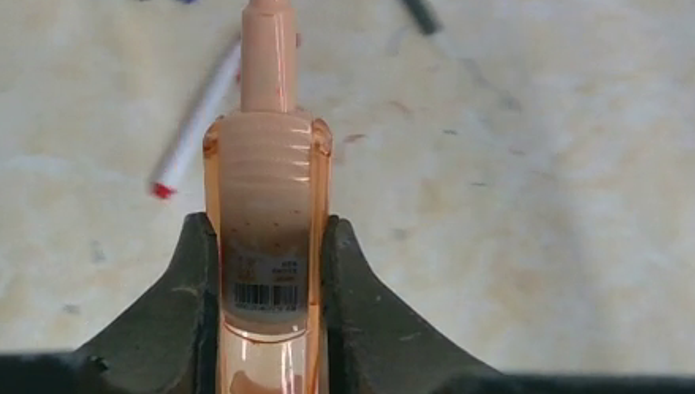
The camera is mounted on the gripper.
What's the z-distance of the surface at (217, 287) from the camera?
10.2 cm
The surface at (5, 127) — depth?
26.4 cm
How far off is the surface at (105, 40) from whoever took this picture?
28.5 cm
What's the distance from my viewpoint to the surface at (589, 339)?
43.2 cm
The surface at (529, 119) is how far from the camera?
41.0 cm
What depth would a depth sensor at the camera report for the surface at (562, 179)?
42.3 cm
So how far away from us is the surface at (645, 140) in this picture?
46.1 cm
